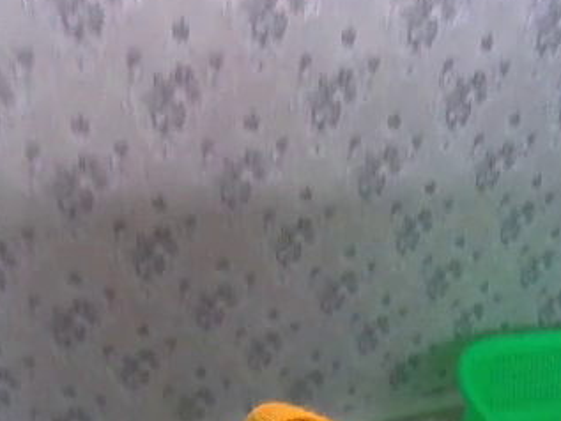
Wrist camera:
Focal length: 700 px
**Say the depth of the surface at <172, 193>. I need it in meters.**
The depth is 0.49 m.

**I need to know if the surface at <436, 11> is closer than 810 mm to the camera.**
Yes.

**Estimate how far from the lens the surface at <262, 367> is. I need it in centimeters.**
Its depth is about 65 cm.

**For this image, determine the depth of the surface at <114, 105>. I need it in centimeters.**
I'd say 43 cm.

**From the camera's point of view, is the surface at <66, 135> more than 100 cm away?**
No.

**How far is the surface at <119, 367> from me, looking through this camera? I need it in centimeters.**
Approximately 58 cm.

